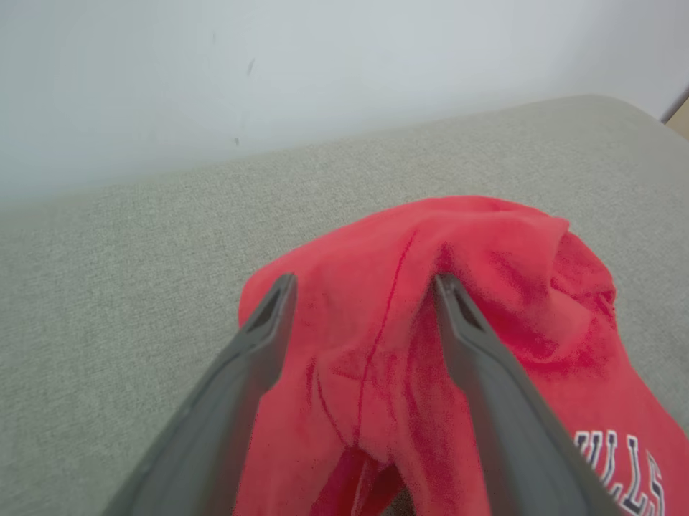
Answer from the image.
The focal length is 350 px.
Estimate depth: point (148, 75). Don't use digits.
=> thirty-three centimetres
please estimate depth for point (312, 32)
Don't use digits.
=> thirty-seven centimetres
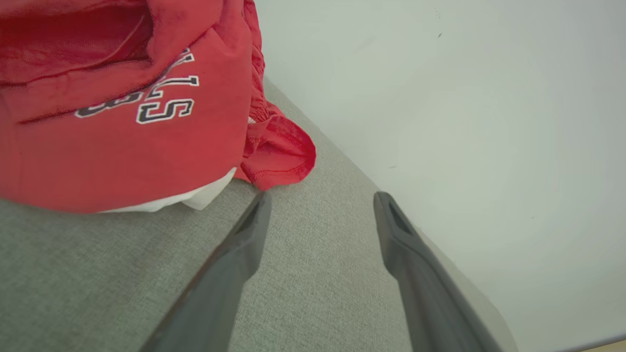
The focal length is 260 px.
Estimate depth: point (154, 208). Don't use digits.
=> thirteen centimetres
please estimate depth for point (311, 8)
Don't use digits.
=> forty-six centimetres
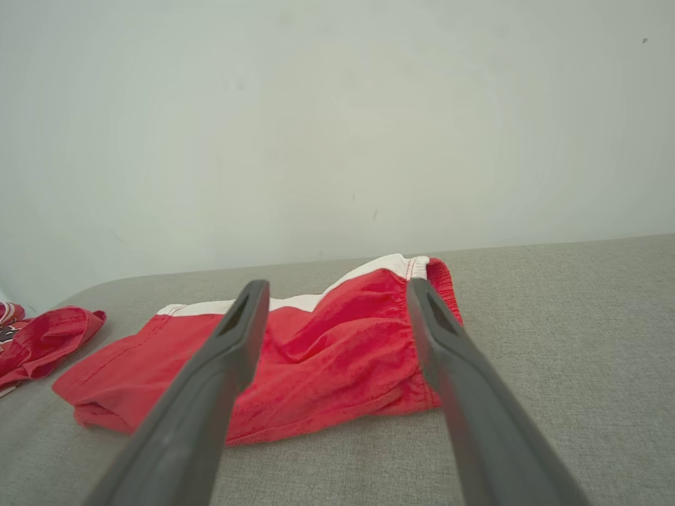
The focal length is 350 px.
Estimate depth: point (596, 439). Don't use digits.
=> eighteen centimetres
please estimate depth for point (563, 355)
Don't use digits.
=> twenty-three centimetres
